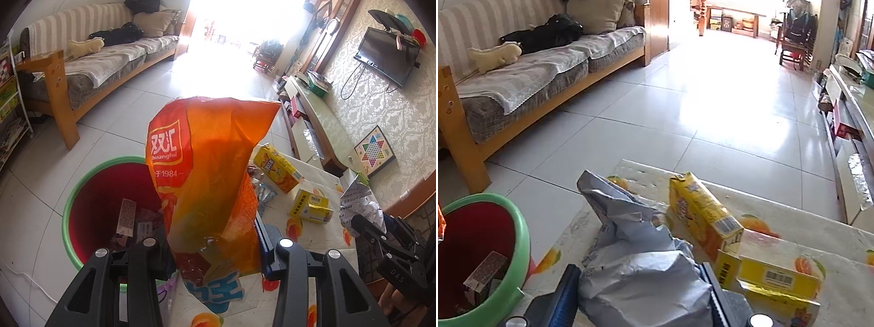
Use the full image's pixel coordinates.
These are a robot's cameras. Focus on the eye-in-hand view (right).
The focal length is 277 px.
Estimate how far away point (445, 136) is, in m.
0.879
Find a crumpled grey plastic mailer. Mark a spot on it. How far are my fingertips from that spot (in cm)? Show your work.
Where the fingertips would meet: pixel (640, 276), depth ~ 12.9 cm
Crumpled grey plastic mailer: pixel (645, 291), depth ~ 9.6 cm
Ahead = object depth - fingertip depth = 9.6 - 12.9 = -3.3 cm
Right of the fingertips ~ 0.1 cm
Down from the fingertips ~ -0.3 cm
Distance = sqrt(ahead**2 + right**2 + down**2) = sqrt((-3.3)**2 + 0.1**2 + (-0.3)**2) = 3.3 cm
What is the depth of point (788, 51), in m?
2.603
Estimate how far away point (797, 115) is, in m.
1.673
